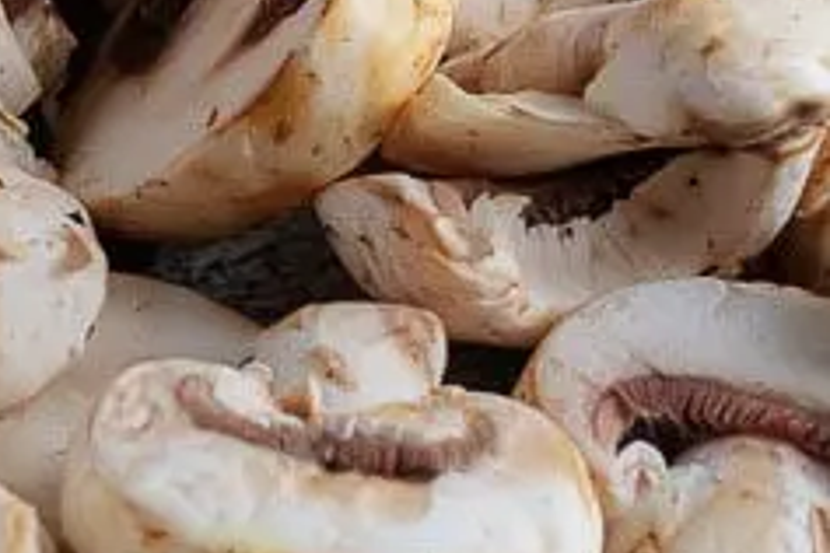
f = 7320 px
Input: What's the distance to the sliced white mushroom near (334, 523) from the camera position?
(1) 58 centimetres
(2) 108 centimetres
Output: (1)
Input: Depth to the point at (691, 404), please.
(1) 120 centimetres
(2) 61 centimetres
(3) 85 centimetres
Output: (2)
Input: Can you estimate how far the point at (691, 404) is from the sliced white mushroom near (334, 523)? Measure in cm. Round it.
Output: 5 centimetres
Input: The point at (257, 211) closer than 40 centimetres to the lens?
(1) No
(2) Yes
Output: (1)
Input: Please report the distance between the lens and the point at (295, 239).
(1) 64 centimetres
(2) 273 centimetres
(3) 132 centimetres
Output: (1)
